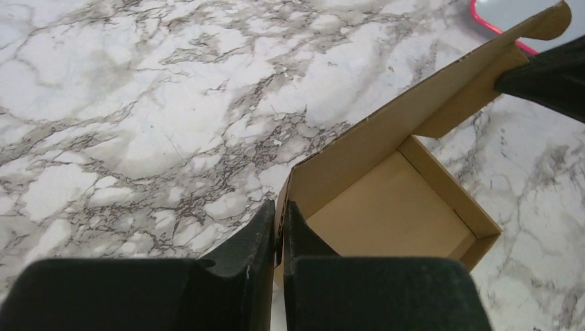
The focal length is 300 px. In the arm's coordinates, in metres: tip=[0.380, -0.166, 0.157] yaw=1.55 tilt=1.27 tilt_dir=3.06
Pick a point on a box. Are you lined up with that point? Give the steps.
Box: at (384, 203)
Going straight down, the gripper lands at: (257, 246)
Offset right in the image ≈ 0.127 m
Offset up in the image ≈ 0.045 m
Image right, in the arm's axes = (cos(yaw), sin(yaw)) = (cos(1.55), sin(1.55)) = (0.021, 1.000)
Image up, in the arm's axes = (-sin(yaw), cos(yaw)) = (-1.000, 0.021)
Move = offset right × image right + offset up × image up = 0.127 × (0.021, 1.000) + 0.045 × (-1.000, 0.021) = (-0.042, 0.128) m
Target = tip + move = (0.380, -0.166) + (-0.042, 0.128) = (0.338, -0.038) m
Distance to move = √((-0.042)² + 0.128²) = 0.135 m
Lined up (within 0.02 m)? 0.135 ≥ 0.02, so no
